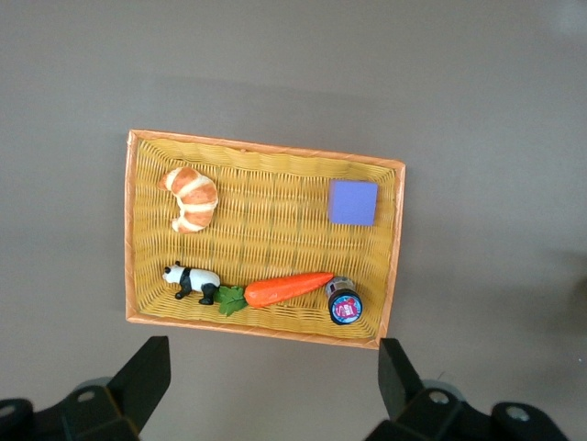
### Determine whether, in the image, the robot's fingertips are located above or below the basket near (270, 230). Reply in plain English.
The robot's fingertips appear below the basket near (270, 230) in the image.

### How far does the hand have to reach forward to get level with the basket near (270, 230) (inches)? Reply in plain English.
Looking down the gripper's axis, the fingertips are behind the basket near (270, 230) by 16.3 inches.

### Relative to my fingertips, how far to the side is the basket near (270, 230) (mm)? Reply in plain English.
The left/right displacement of the basket near (270, 230) relative to the tool tip is 33 millimetres to the left.

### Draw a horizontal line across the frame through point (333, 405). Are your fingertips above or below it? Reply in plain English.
The fingertips appear above point (333, 405) in the frame.

